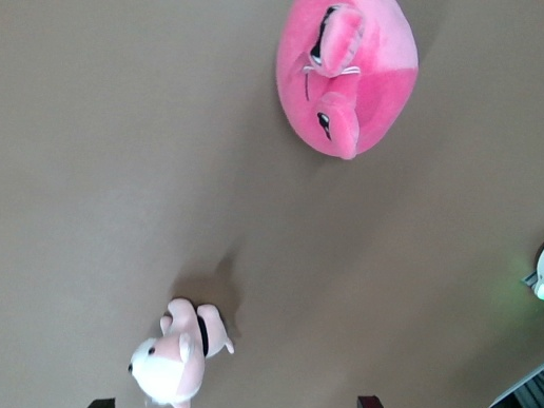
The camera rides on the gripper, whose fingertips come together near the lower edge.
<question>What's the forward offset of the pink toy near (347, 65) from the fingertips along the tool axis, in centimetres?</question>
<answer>21.5 centimetres</answer>
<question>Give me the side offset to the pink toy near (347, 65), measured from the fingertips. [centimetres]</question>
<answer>8.6 centimetres to the right</answer>
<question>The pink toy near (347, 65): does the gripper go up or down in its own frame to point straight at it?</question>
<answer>up</answer>
